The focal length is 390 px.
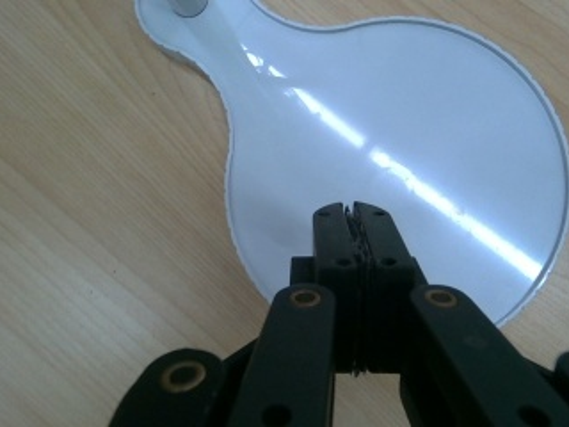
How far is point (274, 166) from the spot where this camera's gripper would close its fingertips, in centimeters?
9.5

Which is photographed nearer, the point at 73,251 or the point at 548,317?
the point at 548,317

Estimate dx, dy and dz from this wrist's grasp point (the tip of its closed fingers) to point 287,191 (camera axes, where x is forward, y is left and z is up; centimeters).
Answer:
(8.6, 1.6, 1.8)

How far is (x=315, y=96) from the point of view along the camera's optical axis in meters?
0.196

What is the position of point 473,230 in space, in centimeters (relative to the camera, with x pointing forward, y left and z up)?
(18.4, -9.3, -0.8)

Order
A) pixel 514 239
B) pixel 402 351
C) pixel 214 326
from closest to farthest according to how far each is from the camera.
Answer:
pixel 402 351, pixel 514 239, pixel 214 326

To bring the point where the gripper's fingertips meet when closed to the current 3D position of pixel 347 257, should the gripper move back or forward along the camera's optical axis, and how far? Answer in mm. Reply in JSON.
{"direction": "back", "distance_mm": 27}

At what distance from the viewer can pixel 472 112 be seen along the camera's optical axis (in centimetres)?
18.4

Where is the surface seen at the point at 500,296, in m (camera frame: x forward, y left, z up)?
(0.180, -0.105, -0.040)

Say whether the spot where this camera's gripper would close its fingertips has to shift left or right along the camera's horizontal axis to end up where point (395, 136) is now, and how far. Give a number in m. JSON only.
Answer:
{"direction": "right", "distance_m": 0.038}

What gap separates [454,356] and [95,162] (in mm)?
223

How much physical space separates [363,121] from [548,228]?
0.104 metres

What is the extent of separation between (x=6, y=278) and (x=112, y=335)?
7.3cm

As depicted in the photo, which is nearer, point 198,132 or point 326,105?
point 326,105

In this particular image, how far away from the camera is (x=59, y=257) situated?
231 millimetres

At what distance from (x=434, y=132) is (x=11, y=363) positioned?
0.886ft

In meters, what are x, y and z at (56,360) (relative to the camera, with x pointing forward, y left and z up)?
(0.232, 0.130, -0.084)

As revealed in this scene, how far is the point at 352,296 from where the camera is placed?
0.265 feet

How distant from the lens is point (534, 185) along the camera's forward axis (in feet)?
0.585

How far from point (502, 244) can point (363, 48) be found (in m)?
0.120

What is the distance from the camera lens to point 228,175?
199mm

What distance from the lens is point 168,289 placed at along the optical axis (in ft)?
0.722

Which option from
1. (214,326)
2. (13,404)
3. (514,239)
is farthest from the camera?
(13,404)

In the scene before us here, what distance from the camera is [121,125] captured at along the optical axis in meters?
0.224

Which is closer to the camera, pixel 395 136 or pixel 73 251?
pixel 395 136

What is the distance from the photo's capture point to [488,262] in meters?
0.182

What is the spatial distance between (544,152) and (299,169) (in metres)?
0.120
